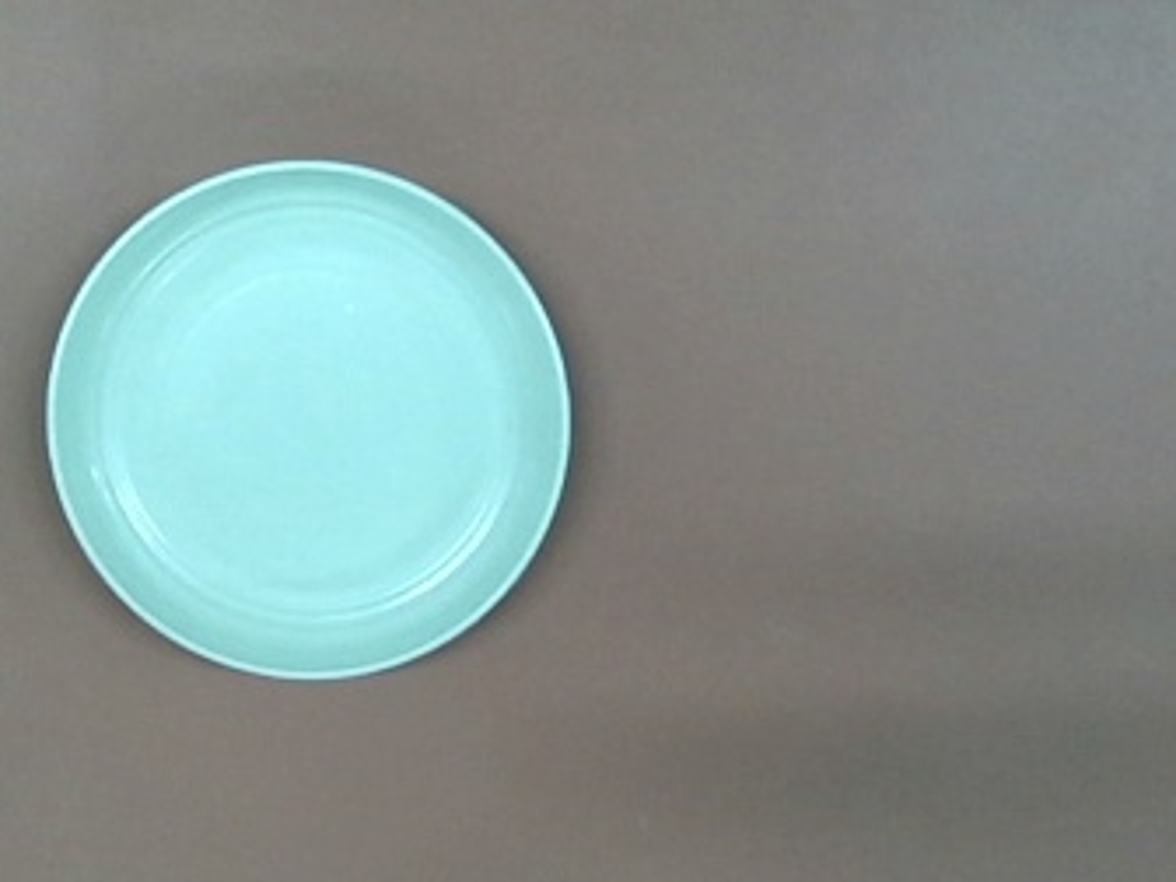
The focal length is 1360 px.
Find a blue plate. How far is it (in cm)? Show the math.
Position in the image: (306, 404)
Opposite edges: (50, 420), (568, 420)
Span in the image = 568 − 50 = 518 px
Actual span ≈ 19.8 cm
Depth = focal length × actual span / span in the image = 1360 × 19.8 / 518 = 52.0 cm
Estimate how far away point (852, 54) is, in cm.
51.3
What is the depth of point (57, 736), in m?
0.565
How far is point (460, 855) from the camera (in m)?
0.573
